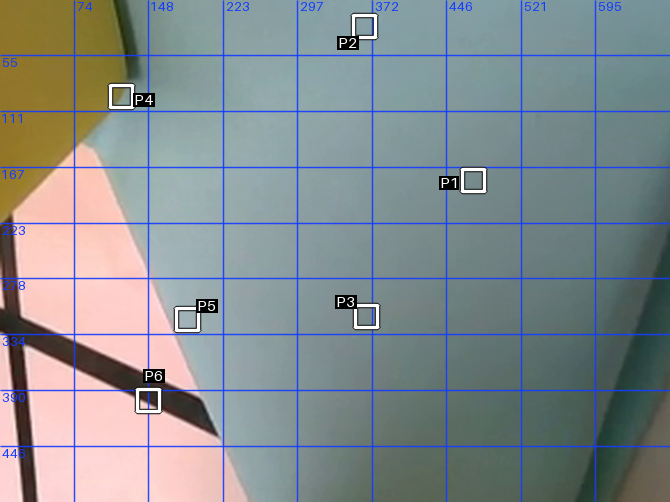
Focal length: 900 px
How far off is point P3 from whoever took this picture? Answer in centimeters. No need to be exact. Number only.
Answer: 8
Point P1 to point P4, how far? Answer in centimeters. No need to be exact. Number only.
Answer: 4
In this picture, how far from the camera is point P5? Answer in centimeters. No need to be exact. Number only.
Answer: 10
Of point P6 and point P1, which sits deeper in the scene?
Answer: point P6
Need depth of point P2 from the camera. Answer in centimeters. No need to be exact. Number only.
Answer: 7
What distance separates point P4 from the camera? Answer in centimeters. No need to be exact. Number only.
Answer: 9
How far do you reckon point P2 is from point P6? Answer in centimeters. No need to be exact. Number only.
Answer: 5
